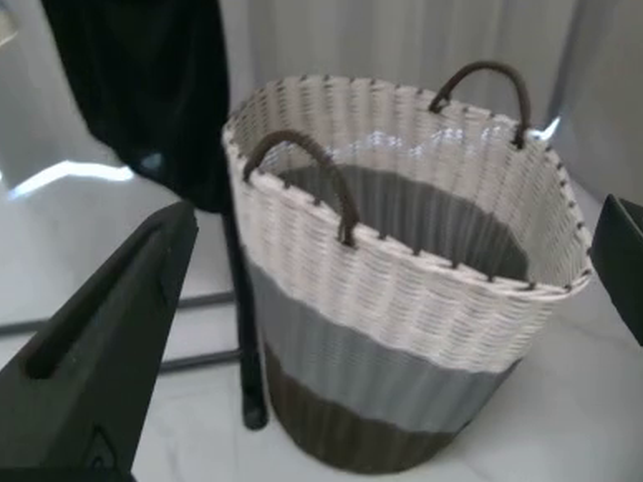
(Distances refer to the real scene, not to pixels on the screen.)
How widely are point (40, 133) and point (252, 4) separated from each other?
1.990ft

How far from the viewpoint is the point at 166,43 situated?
1.911 feet

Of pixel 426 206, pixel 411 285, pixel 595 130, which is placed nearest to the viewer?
pixel 411 285

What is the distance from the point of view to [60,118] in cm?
133.4

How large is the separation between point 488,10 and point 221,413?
116.9cm

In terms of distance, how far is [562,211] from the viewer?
0.623 meters

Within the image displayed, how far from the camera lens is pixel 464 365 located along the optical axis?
1.838 feet

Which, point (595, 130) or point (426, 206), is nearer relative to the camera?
point (426, 206)

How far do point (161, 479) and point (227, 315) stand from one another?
12.66 inches

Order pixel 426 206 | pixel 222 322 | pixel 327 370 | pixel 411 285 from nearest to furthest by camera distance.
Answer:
pixel 411 285 < pixel 327 370 < pixel 426 206 < pixel 222 322

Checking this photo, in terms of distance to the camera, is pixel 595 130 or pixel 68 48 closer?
pixel 68 48

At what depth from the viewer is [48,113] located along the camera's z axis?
4.350 feet

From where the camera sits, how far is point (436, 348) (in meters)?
0.557

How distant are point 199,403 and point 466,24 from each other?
1.127 m

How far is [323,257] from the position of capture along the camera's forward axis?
55.4cm

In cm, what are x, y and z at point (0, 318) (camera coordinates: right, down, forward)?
(-59.1, 14.4, 103.5)

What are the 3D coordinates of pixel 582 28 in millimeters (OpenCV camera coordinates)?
(724, -589, 1433)

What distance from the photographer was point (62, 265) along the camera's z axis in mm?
1141

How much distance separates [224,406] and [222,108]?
1.613 feet

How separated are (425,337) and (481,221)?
1.024 feet

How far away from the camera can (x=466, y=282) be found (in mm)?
483

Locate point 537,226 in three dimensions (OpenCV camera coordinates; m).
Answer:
(0.286, -0.020, 0.695)

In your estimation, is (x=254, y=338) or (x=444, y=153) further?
(x=254, y=338)
